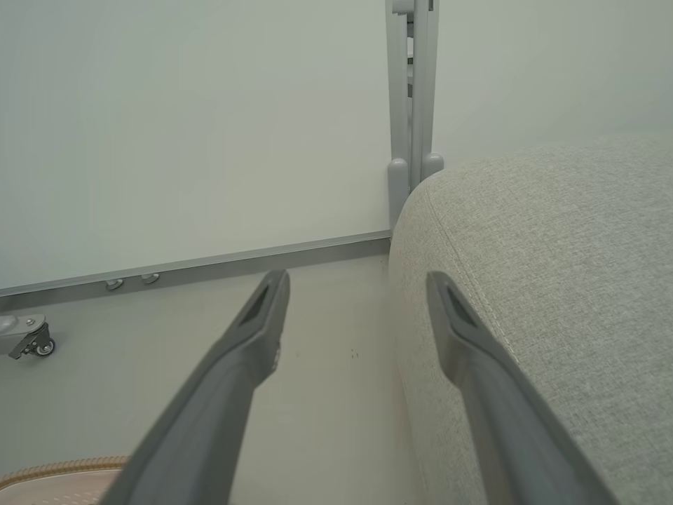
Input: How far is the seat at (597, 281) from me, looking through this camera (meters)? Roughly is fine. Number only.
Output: 0.19
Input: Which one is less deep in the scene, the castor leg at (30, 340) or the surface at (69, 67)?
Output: surface at (69, 67)
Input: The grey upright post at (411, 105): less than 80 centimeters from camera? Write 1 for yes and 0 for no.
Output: 1
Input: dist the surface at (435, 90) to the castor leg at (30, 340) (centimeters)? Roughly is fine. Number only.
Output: 85
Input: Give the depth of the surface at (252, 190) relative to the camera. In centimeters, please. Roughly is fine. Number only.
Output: 63
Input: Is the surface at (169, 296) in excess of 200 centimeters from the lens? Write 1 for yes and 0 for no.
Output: 0
